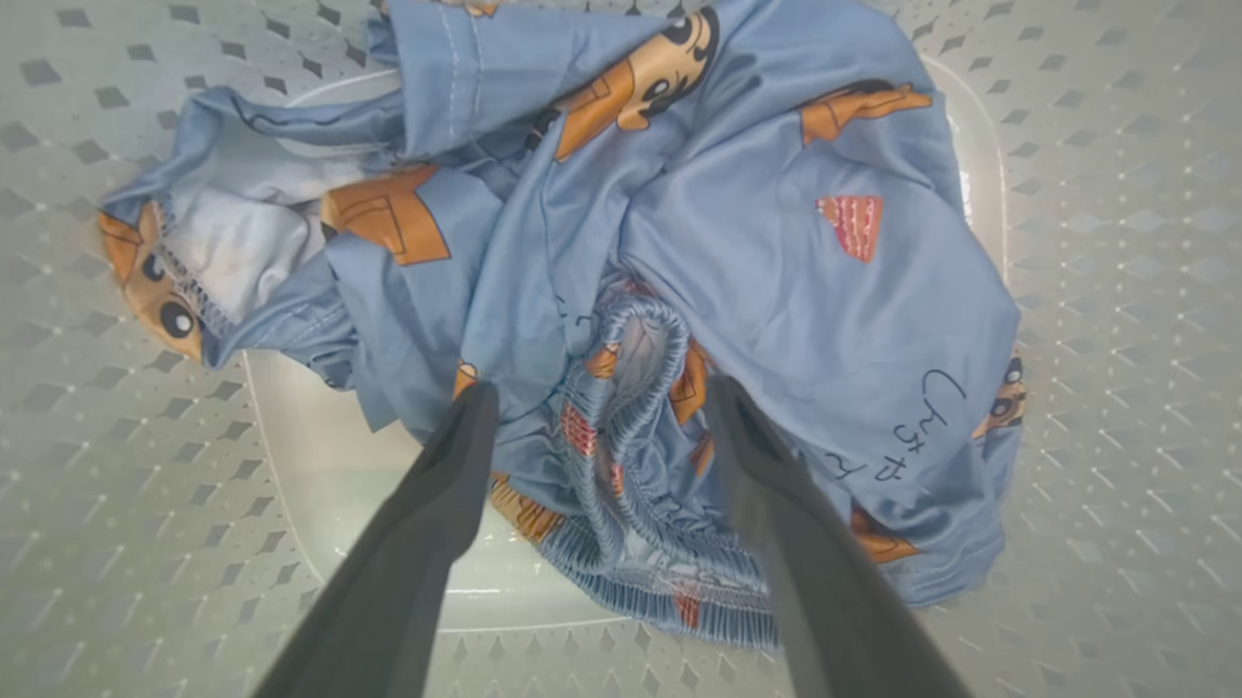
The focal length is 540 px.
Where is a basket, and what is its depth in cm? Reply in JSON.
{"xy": [43, 352], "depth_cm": 9.7}
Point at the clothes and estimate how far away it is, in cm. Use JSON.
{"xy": [769, 255], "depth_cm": 13.9}
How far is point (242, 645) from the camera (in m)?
0.132
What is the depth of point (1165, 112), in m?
0.120
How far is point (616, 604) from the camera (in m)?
0.156
